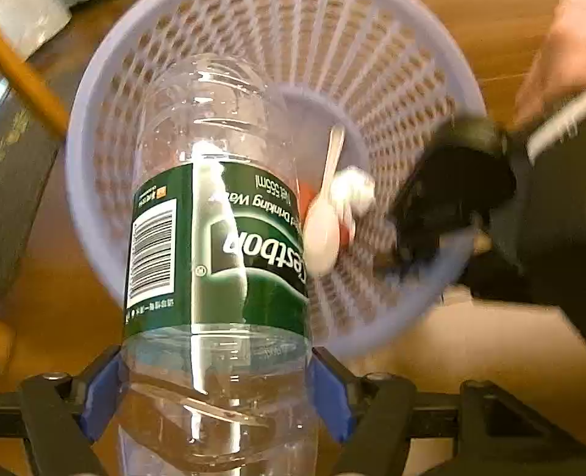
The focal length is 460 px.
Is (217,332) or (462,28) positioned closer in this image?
(217,332)

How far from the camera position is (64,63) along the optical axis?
2.766ft

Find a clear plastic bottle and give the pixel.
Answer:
(211, 248)

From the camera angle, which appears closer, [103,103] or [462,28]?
[103,103]

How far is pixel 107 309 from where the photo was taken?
419 millimetres

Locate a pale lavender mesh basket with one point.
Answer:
(352, 28)

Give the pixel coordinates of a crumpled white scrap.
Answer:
(355, 190)

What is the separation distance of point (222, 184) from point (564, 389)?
297 millimetres

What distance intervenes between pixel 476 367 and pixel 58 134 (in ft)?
2.00

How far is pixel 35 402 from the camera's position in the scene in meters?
0.07

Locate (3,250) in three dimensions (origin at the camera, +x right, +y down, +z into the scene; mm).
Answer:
(-380, 16, 514)

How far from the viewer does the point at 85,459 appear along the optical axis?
0.06 meters

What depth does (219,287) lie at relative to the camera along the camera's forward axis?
113 mm

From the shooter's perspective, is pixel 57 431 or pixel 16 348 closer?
pixel 57 431

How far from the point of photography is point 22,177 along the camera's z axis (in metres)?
0.61

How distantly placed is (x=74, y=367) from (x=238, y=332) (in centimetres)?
35.2

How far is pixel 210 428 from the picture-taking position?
100mm

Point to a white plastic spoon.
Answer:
(324, 218)

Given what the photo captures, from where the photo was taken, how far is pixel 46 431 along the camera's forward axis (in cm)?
6.3

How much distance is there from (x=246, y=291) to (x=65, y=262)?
0.44 m

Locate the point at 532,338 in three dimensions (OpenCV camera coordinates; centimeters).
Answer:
(18.5, 7.4, 30.6)
